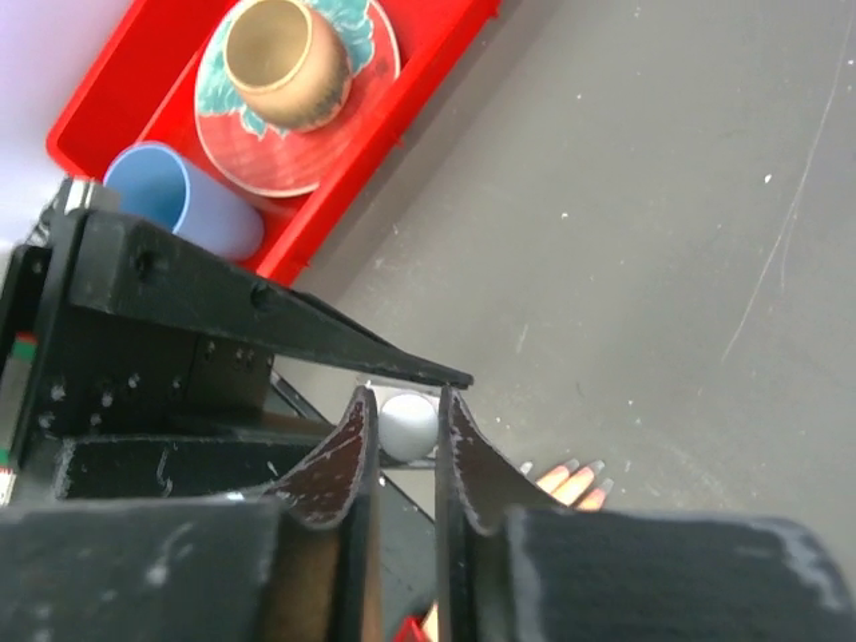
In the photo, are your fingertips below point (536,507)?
no

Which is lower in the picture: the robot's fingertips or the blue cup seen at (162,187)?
the robot's fingertips

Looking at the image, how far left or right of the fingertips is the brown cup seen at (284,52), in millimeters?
left by 123 mm

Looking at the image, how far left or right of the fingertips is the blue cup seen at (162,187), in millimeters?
left by 227 mm

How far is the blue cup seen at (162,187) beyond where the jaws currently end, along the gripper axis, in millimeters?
304 mm

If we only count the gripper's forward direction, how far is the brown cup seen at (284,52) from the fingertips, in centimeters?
40.4 cm

